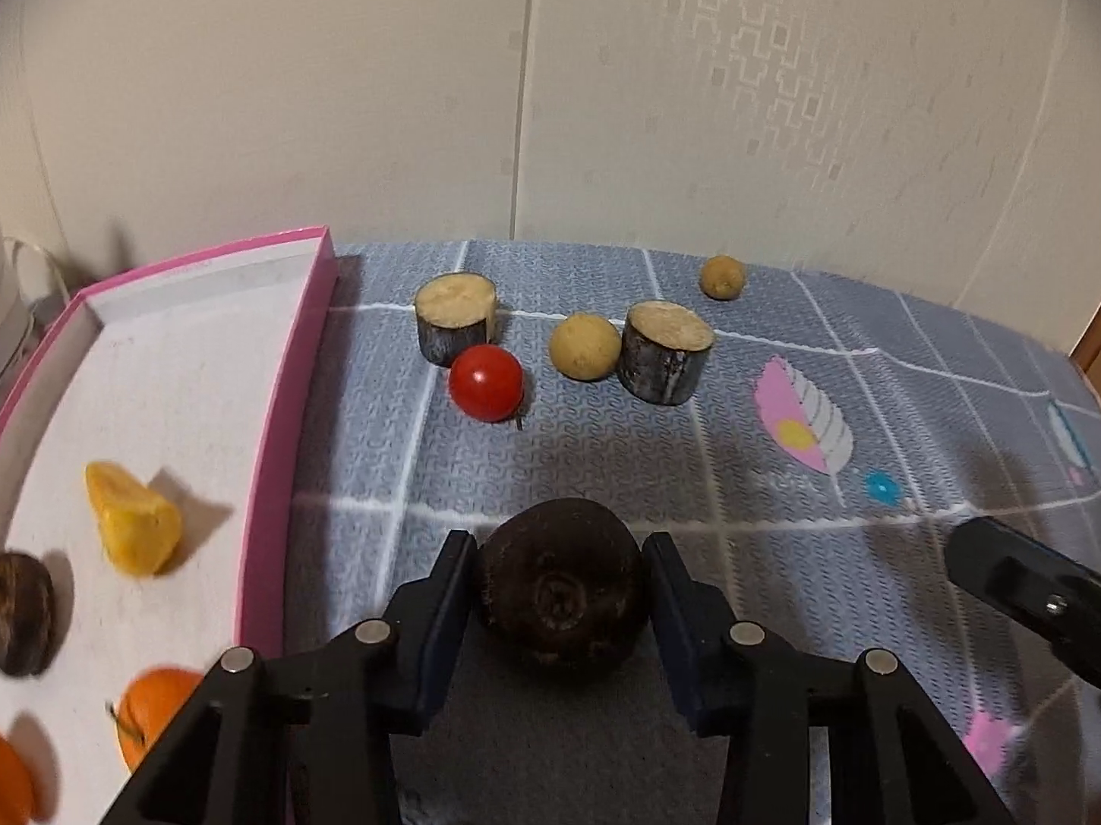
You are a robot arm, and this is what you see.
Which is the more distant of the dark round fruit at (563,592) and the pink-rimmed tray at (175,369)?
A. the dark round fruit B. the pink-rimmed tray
B.
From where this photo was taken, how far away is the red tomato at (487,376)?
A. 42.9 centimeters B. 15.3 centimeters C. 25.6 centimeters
B.
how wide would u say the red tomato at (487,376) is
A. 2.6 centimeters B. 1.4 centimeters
A.
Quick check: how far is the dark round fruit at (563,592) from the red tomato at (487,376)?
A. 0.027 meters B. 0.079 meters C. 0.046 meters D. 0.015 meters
B.
